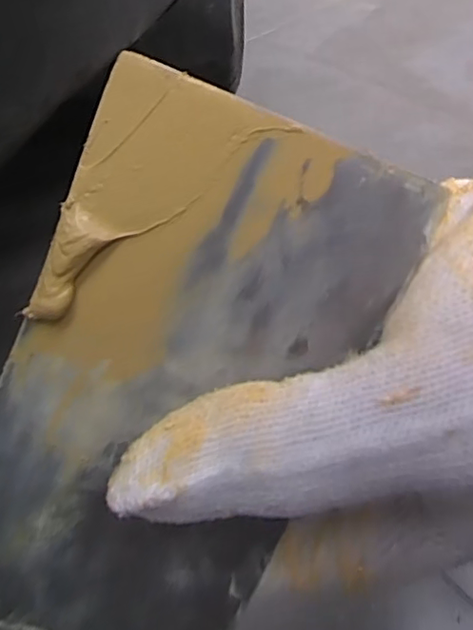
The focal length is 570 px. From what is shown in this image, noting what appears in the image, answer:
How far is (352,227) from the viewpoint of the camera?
0.393 feet

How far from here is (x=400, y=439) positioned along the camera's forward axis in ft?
0.348

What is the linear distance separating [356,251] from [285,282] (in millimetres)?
17

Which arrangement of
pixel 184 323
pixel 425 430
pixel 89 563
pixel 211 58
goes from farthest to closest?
pixel 211 58 > pixel 89 563 > pixel 184 323 > pixel 425 430

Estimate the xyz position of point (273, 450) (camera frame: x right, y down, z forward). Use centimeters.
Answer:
(0.7, 2.5, 11.4)

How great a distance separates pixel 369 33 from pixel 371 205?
1158 millimetres

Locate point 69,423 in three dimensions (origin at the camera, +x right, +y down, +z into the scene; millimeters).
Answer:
(-37, 24, 134)

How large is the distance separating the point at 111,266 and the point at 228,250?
25mm

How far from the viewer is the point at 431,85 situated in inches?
37.71

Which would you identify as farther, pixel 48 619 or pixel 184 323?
pixel 48 619

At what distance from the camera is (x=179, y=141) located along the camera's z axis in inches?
4.41

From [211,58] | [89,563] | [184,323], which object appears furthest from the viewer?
[211,58]

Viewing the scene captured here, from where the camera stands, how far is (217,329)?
0.126 m

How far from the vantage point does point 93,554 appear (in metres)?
0.147

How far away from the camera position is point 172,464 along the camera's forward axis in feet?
0.388

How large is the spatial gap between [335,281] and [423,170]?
76.3 centimetres

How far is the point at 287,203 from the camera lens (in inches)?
4.62

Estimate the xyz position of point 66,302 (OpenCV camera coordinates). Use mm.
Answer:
(-35, -3, 120)

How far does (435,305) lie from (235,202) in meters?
0.045

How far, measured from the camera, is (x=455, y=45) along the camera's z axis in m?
1.049

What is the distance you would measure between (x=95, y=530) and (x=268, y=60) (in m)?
1.050

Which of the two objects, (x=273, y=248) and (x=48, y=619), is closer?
(x=273, y=248)

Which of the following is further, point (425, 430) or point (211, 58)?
point (211, 58)
